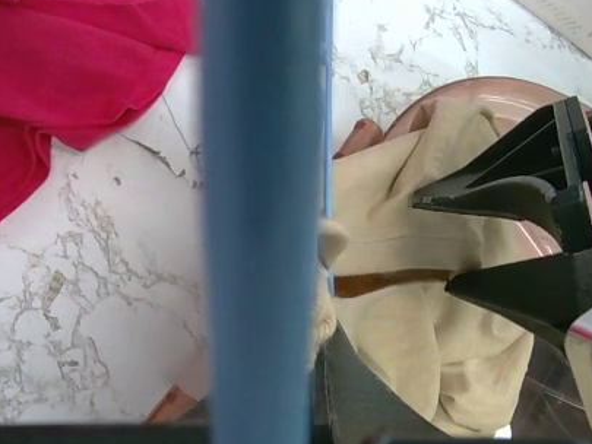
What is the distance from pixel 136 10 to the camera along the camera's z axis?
0.43m

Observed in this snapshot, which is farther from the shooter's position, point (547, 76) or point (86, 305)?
point (547, 76)

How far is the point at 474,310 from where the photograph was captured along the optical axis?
33.4cm

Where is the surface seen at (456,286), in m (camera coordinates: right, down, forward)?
(0.083, 0.034, 0.293)

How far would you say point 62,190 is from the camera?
399 millimetres

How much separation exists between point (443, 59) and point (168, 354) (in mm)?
325

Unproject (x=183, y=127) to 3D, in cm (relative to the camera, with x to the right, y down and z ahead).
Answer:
(-8.2, -6.9, 42.7)

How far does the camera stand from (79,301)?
38.1 cm

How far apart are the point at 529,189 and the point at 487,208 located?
0.03 metres

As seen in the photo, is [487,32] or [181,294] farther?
[487,32]

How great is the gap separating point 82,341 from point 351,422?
1.103 ft

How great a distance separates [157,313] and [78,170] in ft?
0.38

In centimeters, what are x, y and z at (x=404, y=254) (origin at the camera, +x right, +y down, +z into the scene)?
(5.5, 1.7, 29.2)

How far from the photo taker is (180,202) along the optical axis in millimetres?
411

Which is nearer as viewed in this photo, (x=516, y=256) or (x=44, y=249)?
(x=516, y=256)

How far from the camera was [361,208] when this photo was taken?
0.29 meters

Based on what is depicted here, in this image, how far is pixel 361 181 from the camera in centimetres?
28.9

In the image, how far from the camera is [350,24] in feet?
1.57

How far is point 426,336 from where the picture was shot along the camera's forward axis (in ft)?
1.07

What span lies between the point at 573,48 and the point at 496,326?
0.31 m

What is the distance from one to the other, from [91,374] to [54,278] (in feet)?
0.23

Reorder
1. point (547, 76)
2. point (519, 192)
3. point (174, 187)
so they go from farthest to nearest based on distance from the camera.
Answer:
point (547, 76) → point (174, 187) → point (519, 192)

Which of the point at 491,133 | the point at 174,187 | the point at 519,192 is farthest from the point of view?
the point at 174,187
